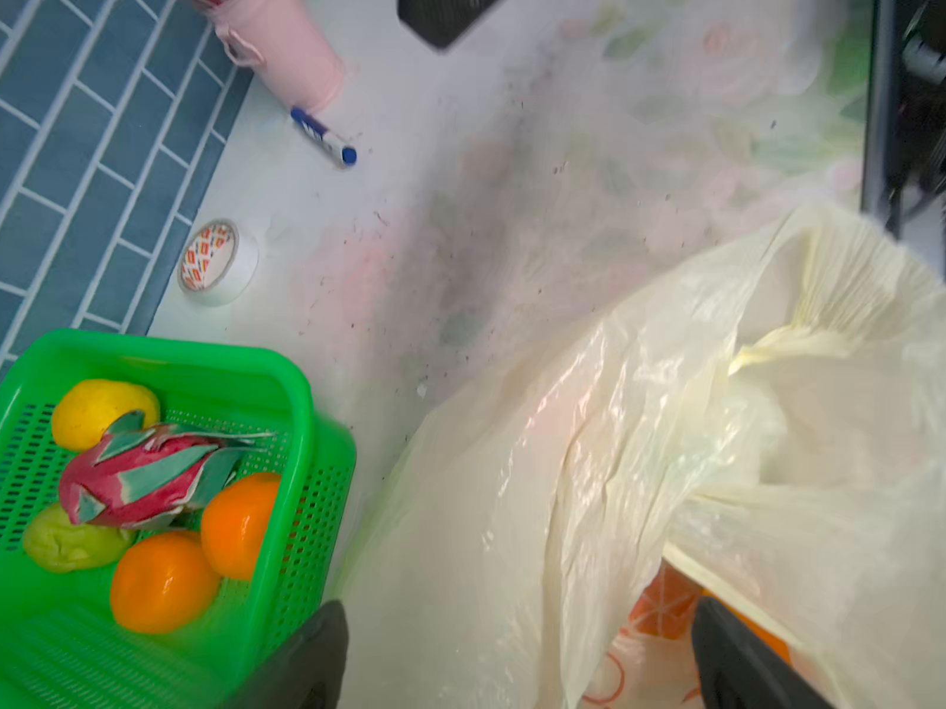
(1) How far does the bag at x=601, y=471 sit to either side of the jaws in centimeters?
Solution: right by 3.2
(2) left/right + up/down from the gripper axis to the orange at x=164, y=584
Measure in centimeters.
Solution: left by 28.1, down by 18.6
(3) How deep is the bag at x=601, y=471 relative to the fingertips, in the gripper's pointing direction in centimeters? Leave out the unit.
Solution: 5.5
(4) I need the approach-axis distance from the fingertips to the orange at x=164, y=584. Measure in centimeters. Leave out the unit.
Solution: 16.0
